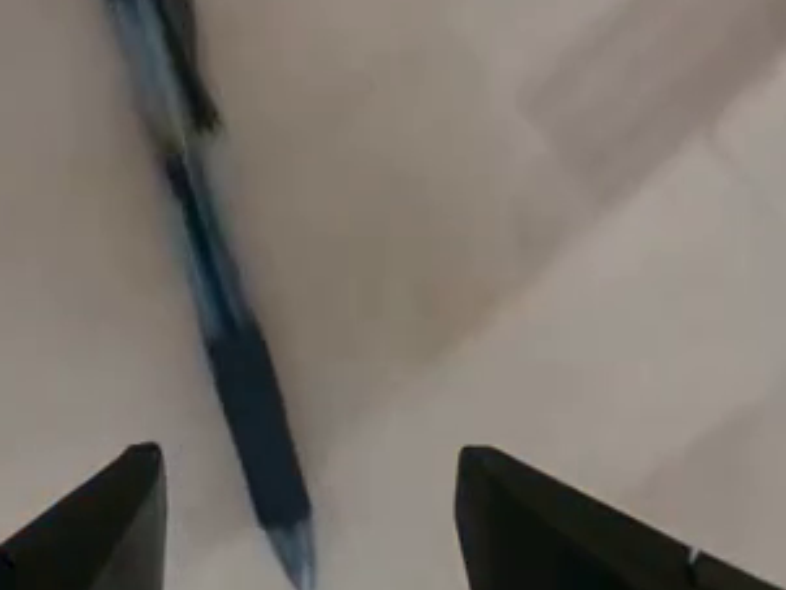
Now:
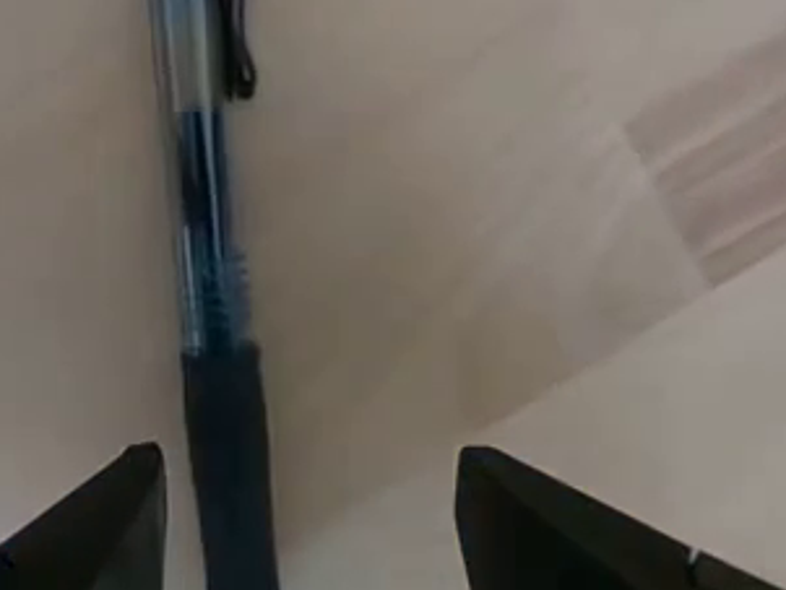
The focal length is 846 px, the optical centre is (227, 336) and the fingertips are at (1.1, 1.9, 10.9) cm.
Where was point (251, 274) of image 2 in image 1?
[243, 268]
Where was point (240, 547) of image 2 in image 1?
[274, 470]
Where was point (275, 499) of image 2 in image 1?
[294, 433]
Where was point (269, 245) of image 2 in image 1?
[256, 237]
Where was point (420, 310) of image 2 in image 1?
[382, 264]
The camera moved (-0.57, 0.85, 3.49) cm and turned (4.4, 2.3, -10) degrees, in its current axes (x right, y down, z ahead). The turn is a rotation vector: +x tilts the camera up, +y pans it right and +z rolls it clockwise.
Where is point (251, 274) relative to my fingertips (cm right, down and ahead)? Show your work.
Same point in image 1: (243, 268)
Lens distortion: small
Without the rotation = (243, 268) rotated by (-4.4, -2.3, 10) degrees = (215, 334)
Parallax in y = 334 − 274 = 60 px
Pixels from centre = 334 − 336 = -2 px
Depth = (focal length × move down − pixels from centre × move ahead) / parallax = (846 × 0.85 − (-2) × 3.49) / 60 = (719.1 − (-6.98)) / 60 = 726.08 / 60 = 12.1 cm
Right of the camera = (x − centre x) × depth / focal length = (251 − 227) × 12.1 / 846 = 0.3 cm
Down from the camera = (y − centre y) × depth / focal length = (274 − 336) × 12.1 / 846 = -0.9 cm
From the fingertips = (right, down, depth) − fingertips = (0.3, -0.9, 12.1) − (1.1, 1.9, 10.9) = (-0.8, -2.8, 1.2) cm
Would the fingertips close on that exact spot? no
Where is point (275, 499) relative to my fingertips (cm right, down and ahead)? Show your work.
Same point in image 1: (294, 433)
Lens distortion: small
Without the rotation = (294, 433) rotated by (-4.4, -2.3, 10) degrees = (237, 506)
Parallax in x = 237 − 275 = -38 px
Pixels from centre = 237 − 227 = 10 px
Depth = (focal length × move right − pixels from centre × move ahead) / parallax = (846 × (-0.57) − 10 × 3.49) / (-38) = (-482.22 − 34.9) / (-38) = -517.12 / (-38) = 13.6 cm
Right of the camera = (x − centre x) × depth / focal length = (275 − 227) × 13.6 / 846 = 0.8 cm
Down from the camera = (y − centre y) × depth / focal length = (499 − 336) × 13.6 / 846 = 2.6 cm
From the fingertips = (right, down, depth) − fingertips = (0.8, 2.6, 13.6) − (1.1, 1.9, 10.9) = (-0.3, 0.7, 2.7) cm
Would the fingertips close on that exact spot? no
